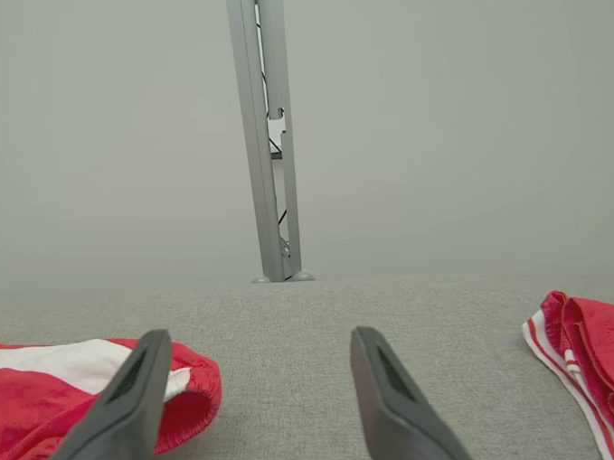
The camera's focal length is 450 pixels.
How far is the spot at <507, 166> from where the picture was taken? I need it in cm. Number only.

71.2

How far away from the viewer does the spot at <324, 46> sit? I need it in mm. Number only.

665

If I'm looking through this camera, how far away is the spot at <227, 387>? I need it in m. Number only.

0.280

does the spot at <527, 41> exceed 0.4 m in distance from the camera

yes

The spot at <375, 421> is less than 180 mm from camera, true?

yes

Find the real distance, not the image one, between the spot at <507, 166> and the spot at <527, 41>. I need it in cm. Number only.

16.3

